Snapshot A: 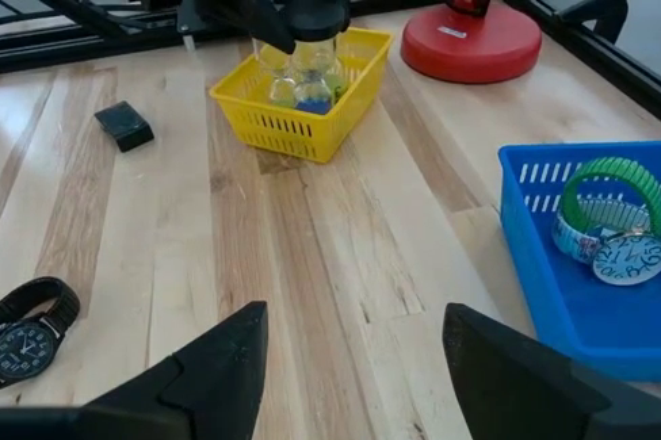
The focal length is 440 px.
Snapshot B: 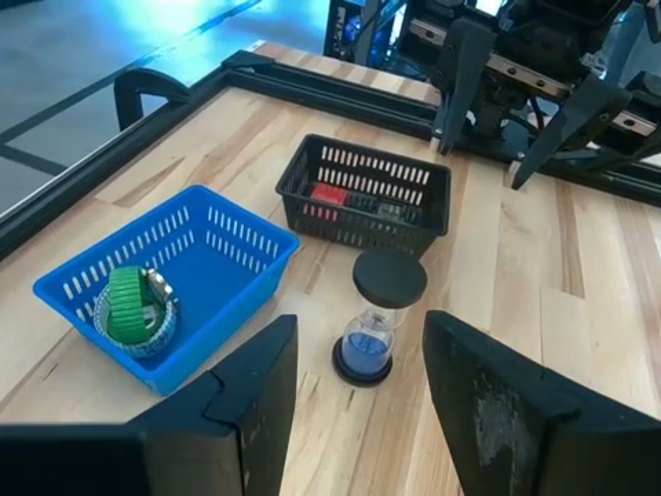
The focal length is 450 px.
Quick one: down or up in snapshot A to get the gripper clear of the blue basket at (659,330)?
up
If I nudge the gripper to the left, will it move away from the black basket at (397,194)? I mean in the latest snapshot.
yes
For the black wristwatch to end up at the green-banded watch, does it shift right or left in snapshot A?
right
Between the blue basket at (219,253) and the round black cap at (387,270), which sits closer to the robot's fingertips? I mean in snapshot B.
round black cap
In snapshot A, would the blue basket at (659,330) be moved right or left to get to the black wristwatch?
left
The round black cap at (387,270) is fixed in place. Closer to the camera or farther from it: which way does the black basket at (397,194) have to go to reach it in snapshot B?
closer
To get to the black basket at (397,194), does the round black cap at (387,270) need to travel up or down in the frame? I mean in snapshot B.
up
